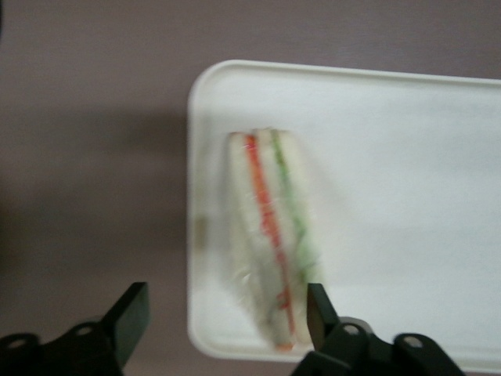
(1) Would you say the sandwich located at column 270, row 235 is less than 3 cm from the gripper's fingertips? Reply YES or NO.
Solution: NO
